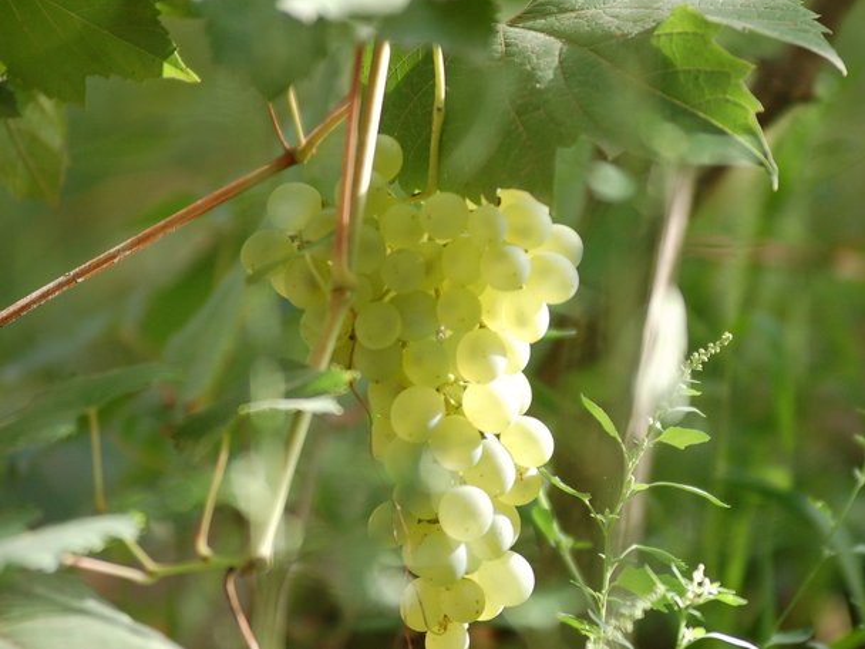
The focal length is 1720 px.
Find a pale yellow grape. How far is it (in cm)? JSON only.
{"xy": [525, 218], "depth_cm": 42.4}
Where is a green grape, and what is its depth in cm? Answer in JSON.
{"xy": [507, 579], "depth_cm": 41.9}
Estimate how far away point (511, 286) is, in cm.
41.3
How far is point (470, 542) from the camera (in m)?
0.413
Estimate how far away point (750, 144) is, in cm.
41.0
